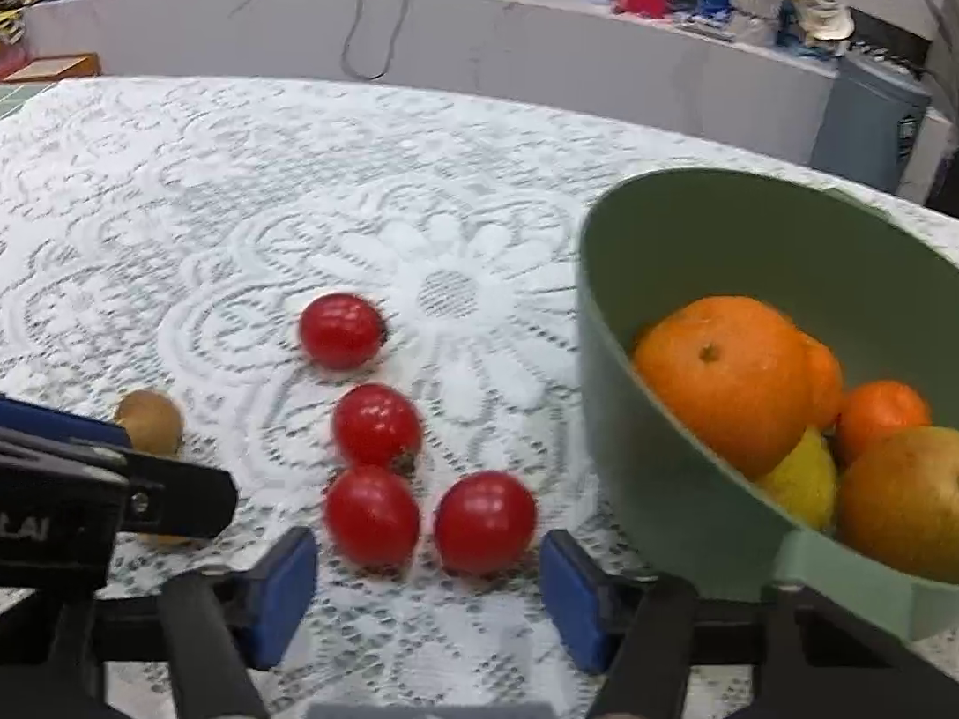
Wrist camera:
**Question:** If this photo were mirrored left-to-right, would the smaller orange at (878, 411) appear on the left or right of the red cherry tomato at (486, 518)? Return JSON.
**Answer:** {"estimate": "left"}

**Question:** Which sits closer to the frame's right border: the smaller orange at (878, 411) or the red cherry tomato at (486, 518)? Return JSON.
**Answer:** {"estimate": "the smaller orange"}

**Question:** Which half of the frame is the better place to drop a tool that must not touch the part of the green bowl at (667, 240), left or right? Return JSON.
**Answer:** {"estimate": "left"}

